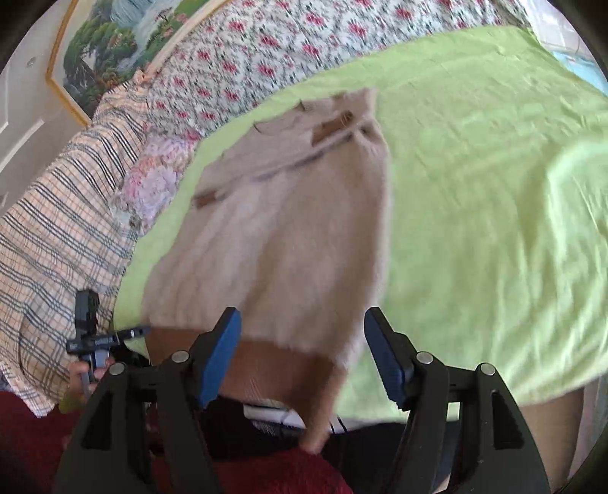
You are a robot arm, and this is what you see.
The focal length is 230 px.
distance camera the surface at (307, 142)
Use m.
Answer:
Approximately 0.394 metres.
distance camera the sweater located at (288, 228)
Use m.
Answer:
Approximately 0.316 metres.
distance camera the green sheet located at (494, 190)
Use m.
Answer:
Approximately 0.158 metres.
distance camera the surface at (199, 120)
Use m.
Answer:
Approximately 0.719 metres.
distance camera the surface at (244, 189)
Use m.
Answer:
Approximately 0.418 metres.
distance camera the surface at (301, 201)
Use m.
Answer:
Approximately 0.332 metres.
